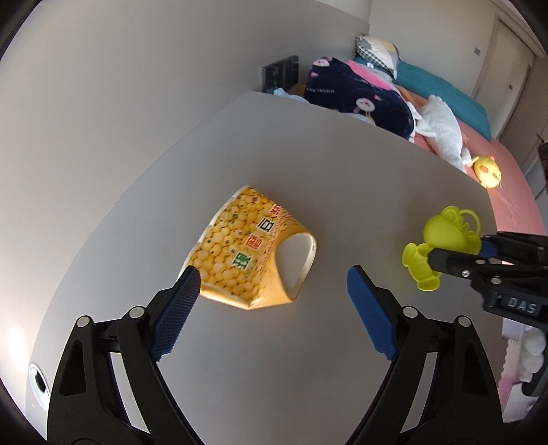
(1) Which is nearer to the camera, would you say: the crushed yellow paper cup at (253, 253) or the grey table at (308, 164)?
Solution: crushed yellow paper cup
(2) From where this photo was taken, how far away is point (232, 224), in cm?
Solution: 16.7
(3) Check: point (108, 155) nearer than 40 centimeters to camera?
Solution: yes
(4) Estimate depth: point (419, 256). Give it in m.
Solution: 0.141
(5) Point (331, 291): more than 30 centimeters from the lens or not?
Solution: no
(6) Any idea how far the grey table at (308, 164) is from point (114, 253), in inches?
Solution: 9.0
